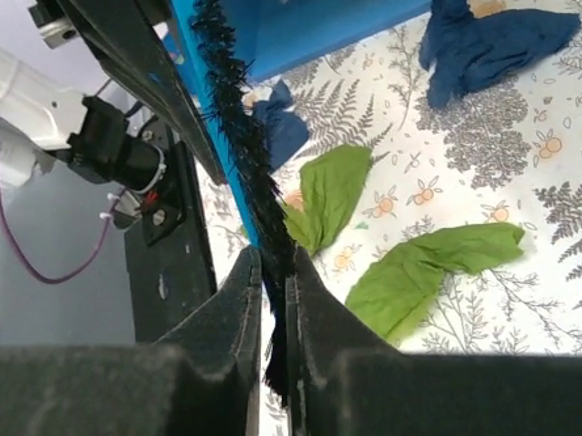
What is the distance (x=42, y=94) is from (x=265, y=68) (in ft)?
0.783

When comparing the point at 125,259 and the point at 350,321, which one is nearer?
the point at 350,321

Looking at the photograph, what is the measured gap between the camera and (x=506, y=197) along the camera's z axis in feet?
1.202

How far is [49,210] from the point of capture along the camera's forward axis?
864mm

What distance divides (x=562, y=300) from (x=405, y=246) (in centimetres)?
11.2

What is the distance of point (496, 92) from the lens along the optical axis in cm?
39.8

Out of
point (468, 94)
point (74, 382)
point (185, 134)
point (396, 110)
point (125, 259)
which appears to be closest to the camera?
point (74, 382)

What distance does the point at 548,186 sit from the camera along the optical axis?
35.0 centimetres

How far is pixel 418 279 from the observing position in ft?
1.221

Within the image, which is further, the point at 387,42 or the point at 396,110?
the point at 387,42

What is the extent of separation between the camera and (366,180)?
0.451m

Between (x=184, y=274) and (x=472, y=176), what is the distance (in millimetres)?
327

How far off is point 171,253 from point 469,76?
376 mm

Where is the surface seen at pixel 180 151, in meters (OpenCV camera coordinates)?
(-0.144, -0.087, 0.665)

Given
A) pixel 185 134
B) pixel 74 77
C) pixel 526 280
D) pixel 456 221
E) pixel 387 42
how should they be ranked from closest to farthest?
pixel 185 134, pixel 526 280, pixel 456 221, pixel 387 42, pixel 74 77

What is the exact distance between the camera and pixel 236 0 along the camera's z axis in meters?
0.592

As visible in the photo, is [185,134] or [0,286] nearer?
[185,134]

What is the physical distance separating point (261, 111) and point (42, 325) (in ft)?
1.511

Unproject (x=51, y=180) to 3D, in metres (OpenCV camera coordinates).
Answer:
(-0.425, -0.068, 0.901)

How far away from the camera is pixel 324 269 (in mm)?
448

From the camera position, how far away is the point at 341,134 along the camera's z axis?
0.488m

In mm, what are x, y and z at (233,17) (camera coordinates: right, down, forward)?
(-67, -234, 587)

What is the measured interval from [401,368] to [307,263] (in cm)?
9.5
